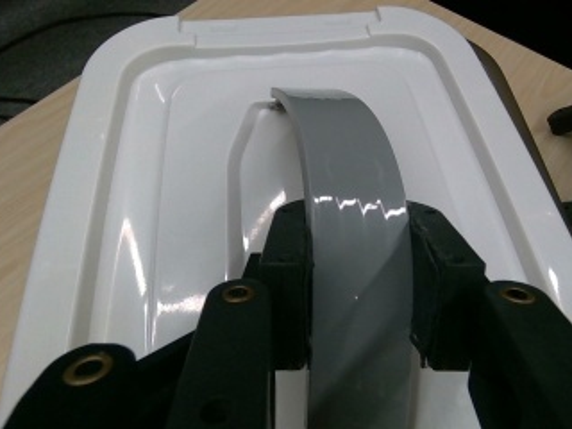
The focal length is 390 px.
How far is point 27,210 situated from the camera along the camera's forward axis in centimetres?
30.3

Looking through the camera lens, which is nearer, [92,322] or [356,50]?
[92,322]

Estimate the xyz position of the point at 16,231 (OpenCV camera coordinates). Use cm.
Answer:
(-19.1, 1.2, 29.5)

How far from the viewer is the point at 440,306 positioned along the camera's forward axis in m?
0.071

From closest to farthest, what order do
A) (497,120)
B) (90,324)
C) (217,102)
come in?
(90,324) < (497,120) < (217,102)

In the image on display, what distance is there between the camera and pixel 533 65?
37.1 cm

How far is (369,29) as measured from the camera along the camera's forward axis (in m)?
0.173

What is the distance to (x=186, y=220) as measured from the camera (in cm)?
13.6

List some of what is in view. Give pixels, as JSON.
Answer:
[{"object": "grey arched handle", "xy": [351, 222]}]

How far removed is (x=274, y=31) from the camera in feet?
0.576

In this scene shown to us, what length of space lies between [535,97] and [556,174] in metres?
0.092

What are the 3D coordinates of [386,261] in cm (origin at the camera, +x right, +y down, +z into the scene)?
(2.2, 1.0, 8.2)

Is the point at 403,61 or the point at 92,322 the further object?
the point at 403,61

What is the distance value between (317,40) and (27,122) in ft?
0.938

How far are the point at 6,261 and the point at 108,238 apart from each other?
20.8 cm

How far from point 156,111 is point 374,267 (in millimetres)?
124

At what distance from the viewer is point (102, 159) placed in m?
0.136

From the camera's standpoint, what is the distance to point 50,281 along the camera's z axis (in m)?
0.109
